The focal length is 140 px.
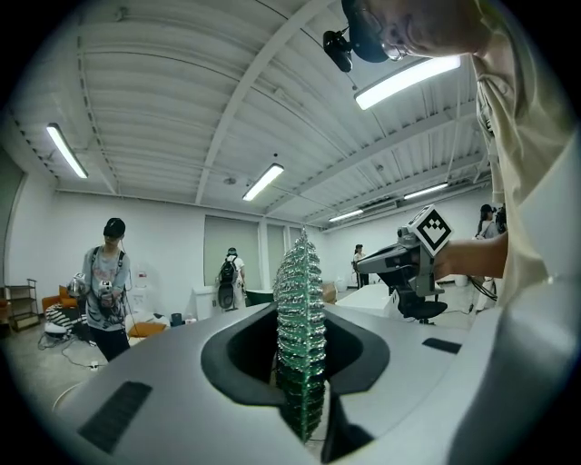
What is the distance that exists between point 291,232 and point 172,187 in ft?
12.718

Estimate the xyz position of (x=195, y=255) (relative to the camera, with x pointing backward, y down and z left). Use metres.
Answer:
(-2.812, 0.497, 2.225)

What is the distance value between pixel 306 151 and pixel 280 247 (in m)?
3.208

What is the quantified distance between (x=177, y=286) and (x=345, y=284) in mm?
5339

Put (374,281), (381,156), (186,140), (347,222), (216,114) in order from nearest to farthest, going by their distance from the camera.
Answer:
1. (216,114)
2. (186,140)
3. (381,156)
4. (374,281)
5. (347,222)

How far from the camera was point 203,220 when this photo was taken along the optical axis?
3108 millimetres

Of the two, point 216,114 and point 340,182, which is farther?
point 340,182

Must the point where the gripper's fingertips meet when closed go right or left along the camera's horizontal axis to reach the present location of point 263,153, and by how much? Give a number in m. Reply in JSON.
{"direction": "left", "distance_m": 0.431}

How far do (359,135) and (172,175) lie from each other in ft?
10.772

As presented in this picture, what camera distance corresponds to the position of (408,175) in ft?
8.340

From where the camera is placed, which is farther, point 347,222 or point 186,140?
point 347,222

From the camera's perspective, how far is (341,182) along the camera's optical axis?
2928mm

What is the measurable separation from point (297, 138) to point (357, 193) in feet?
8.293

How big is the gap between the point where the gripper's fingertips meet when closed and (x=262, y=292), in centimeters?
330.1

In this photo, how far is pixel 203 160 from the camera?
6.056 ft

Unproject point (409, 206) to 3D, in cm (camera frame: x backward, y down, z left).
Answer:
(-353.9, -89.7, -382.2)

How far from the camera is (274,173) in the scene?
1990 millimetres

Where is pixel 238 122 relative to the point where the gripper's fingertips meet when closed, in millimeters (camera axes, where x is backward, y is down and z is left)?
(-1224, -1428, 649)

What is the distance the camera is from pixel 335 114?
52.31 inches

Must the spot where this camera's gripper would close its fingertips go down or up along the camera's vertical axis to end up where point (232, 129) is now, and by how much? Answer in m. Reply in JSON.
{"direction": "up", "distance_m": 1.404}

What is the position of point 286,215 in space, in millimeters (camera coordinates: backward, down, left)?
(-4646, -644, 150)

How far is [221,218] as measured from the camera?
349.6cm

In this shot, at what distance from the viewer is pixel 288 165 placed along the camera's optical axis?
2.289 meters

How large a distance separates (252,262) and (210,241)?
4.403 feet

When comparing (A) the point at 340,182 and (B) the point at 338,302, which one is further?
(A) the point at 340,182

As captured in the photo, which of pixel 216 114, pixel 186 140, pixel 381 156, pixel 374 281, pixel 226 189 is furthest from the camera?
pixel 374 281

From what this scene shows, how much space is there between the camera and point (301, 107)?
1.236 metres
